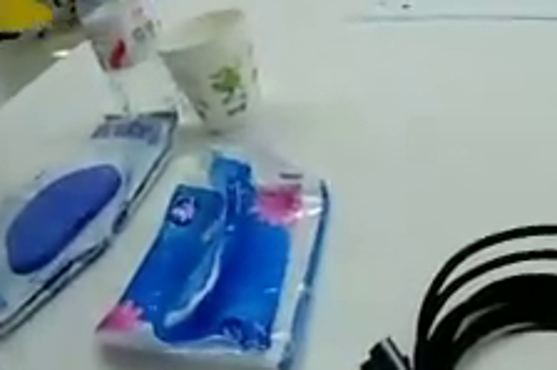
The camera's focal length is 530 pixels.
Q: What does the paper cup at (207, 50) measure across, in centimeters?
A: 5.9 cm.
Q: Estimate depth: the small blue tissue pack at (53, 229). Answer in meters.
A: 0.346 m.
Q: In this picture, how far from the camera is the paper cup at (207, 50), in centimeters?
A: 35.9 cm.
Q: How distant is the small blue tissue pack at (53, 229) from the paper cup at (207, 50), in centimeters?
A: 16.9 cm.
